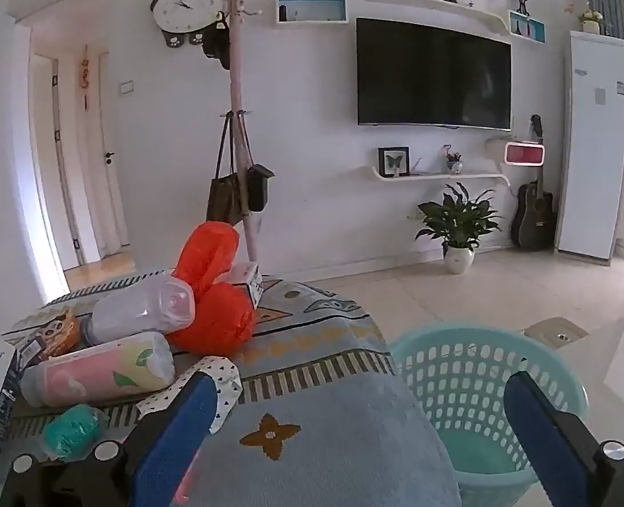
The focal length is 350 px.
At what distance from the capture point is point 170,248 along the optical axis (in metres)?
1.86

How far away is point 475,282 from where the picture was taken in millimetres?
1882

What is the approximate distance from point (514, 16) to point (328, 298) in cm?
248.8

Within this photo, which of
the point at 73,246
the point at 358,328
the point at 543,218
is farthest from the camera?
the point at 73,246

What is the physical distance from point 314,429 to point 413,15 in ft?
7.03

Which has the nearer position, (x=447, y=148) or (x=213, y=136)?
(x=213, y=136)

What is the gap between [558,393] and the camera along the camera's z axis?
1.076 ft

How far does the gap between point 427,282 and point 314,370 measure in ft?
5.84

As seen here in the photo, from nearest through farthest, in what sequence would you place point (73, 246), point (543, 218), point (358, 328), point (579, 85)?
1. point (358, 328)
2. point (579, 85)
3. point (543, 218)
4. point (73, 246)

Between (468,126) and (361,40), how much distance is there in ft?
2.74

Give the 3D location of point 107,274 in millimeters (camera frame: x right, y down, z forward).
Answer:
(-1759, 141, 2635)

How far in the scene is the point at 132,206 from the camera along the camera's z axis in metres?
1.75

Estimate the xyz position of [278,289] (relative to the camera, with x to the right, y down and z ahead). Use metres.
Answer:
(-0.040, 0.042, 0.419)

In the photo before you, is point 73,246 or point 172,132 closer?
point 172,132

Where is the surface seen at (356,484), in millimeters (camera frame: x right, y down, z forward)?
(23, 140, 180)

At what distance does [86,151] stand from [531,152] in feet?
12.14

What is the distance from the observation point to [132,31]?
1.43 metres

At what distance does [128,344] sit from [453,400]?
17.96 inches

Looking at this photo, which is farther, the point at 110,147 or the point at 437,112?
the point at 110,147

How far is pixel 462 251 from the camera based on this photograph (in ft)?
6.39

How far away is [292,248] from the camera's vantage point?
6.560 ft

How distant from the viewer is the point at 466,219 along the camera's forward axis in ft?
6.14

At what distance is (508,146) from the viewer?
1913 mm
